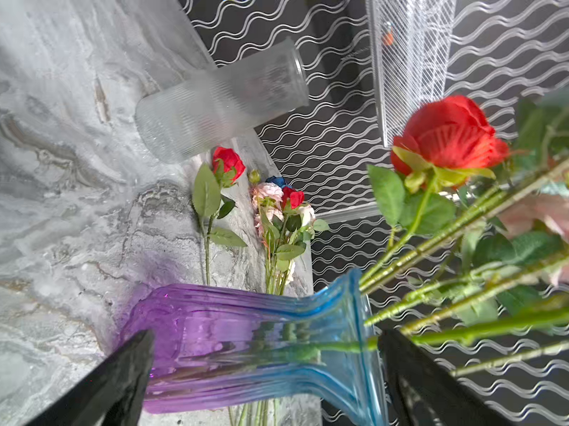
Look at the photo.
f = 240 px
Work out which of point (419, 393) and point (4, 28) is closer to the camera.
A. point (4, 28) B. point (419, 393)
B. point (419, 393)

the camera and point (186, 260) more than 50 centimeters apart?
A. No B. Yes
A. No

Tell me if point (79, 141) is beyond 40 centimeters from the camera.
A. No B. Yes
A. No

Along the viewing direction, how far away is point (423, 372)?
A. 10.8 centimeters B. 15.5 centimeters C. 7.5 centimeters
C. 7.5 centimeters

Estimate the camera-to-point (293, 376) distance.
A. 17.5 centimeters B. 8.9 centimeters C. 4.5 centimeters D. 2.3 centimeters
A. 17.5 centimeters

